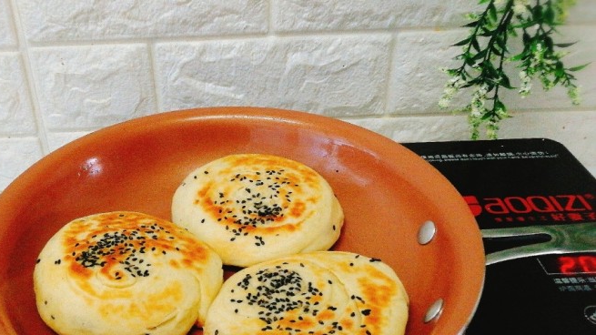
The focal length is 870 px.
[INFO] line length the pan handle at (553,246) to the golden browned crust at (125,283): 24 centimeters
